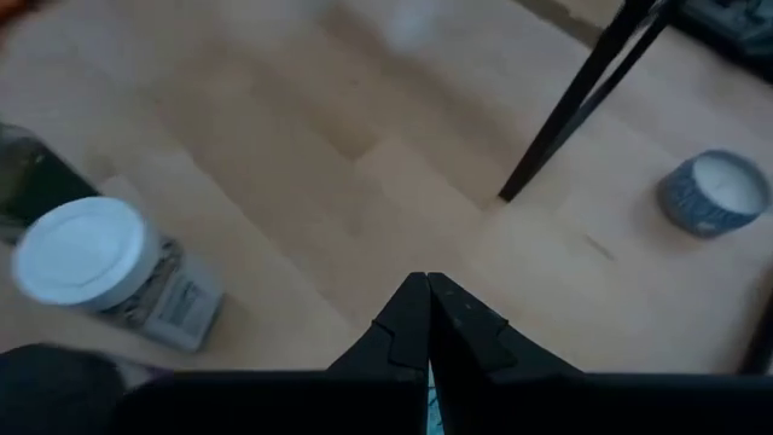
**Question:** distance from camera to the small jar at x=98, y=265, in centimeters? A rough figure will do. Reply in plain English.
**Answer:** From where the picture was taken, the small jar at x=98, y=265 is about 15 cm away.

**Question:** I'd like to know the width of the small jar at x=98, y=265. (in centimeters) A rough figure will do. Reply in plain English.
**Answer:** The width across the small jar at x=98, y=265 works out to 4 cm.

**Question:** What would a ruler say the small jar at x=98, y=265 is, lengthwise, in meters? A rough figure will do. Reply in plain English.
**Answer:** Lengthwise, the small jar at x=98, y=265 comes in at around 0.11 m.

